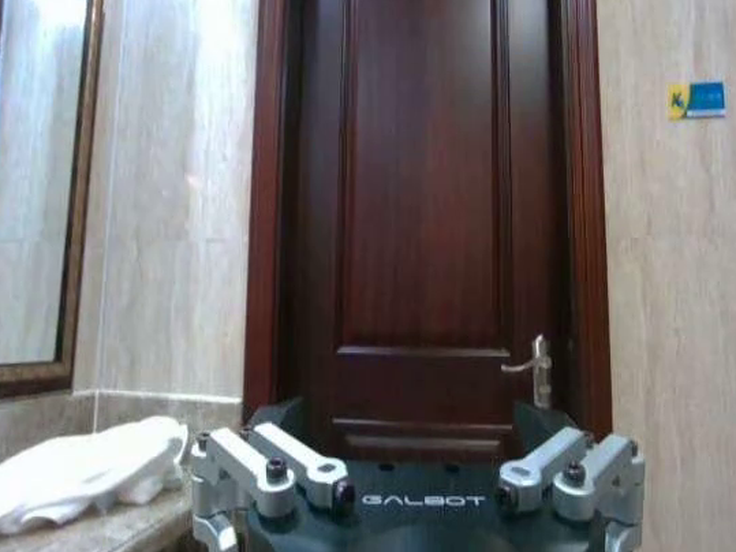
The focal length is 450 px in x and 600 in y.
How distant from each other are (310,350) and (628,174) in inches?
32.89

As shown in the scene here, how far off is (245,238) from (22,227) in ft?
2.01

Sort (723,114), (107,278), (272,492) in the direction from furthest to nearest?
(107,278) → (723,114) → (272,492)

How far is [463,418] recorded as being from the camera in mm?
1100

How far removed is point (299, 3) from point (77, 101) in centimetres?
59.0

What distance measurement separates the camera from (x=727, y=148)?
97.4 centimetres

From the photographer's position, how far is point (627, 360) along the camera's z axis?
964 millimetres

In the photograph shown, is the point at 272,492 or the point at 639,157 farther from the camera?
the point at 639,157

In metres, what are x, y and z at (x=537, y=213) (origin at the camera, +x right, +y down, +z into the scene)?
(0.430, -0.119, 1.117)

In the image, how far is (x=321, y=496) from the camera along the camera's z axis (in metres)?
0.12

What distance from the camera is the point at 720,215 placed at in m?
0.96

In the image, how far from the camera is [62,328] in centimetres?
102.2

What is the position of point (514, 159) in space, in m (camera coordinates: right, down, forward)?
(0.378, -0.228, 1.139)

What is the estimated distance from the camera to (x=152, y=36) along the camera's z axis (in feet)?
4.02

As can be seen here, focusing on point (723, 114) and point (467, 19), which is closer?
point (723, 114)

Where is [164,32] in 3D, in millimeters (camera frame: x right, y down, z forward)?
(-551, -496, 1220)

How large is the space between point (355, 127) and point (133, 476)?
79.5 centimetres

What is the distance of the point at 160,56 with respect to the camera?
3.993ft

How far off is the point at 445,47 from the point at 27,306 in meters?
1.21

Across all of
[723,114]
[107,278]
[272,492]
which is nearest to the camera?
[272,492]

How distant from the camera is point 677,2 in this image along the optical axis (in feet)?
3.35

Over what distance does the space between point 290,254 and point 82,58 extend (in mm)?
599

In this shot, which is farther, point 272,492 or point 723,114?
point 723,114
